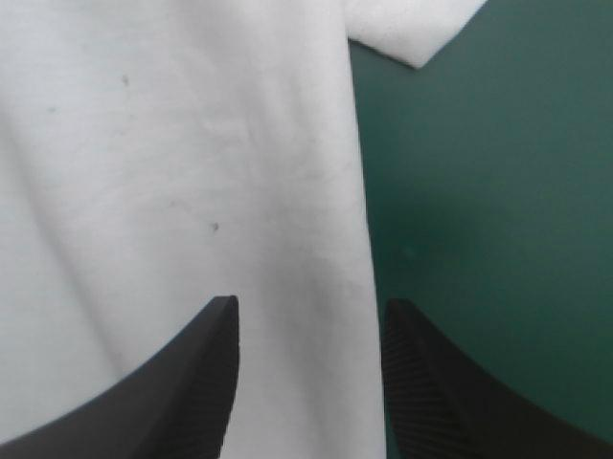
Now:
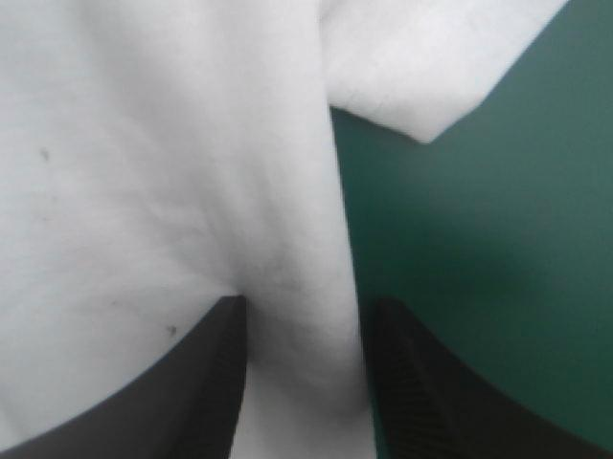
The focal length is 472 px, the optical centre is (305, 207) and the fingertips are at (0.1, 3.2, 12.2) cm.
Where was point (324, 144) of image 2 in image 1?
[342, 59]
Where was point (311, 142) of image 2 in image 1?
[333, 55]
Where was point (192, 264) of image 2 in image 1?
[234, 171]
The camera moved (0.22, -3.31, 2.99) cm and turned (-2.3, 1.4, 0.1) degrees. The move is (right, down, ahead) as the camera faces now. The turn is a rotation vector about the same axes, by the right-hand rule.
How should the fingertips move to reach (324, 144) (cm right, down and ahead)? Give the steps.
Match in image 1: (342, 59)
Lens distortion: small
With the camera's turn undone = (342, 59) rotated by (2.3, -1.4, -0.1) degrees = (331, 38)
Shift in y = 38 - 144 = -106 px
Pixels from centre = 38 - 207 = -169 px
Depth = (focal length × move down - pixels from centre × move ahead) / shift = (472 × (-3.31) - (-169) × 2.99) / (-106) = (-1562.32 - (-505.31)) / (-106) = -1057.01 / (-106) = 10.0 cm
Right of the camera = (x - centre x) × depth / focal length = (324 - 305) × 10.0 / 472 = 0.4 cm
Down from the camera = (y - centre y) × depth / focal length = (144 - 207) × 10.0 / 472 = -1.3 cm
From the fingertips = (right, down, depth) - fingertips = (0.4, -1.3, 10.0) - (0.1, 3.2, 12.2) = (0.3, -4.5, -2.2) cm
Between the fingers? no
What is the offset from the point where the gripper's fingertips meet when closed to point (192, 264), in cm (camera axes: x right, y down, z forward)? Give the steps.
Match in image 1: (234, 171)
Lens distortion: small
With the camera's turn undone = (234, 171) rotated by (2.3, -1.4, -0.1) degrees = (222, 152)
Shift in y = 152 - 264 = -112 px
Pixels from centre = 152 - 207 = -55 px
Depth = (focal length × move down - pixels from centre × move ahead) / shift = (472 × (-3.31) - (-55) × 2.99) / (-112) = (-1562.32 - (-164.45)) / (-112) = -1397.87 / (-112) = 12.5 cm
Right of the camera = (x - centre x) × depth / focal length = (192 - 305) × 12.5 / 472 = -3.0 cm
Down from the camera = (y - centre y) × depth / focal length = (264 - 207) × 12.5 / 472 = 1.5 cm
From the fingertips = (right, down, depth) - fingertips = (-3.0, 1.5, 12.5) - (0.1, 3.2, 12.2) = (-3.1, -1.7, 0.3) cm
Between the fingers? maybe
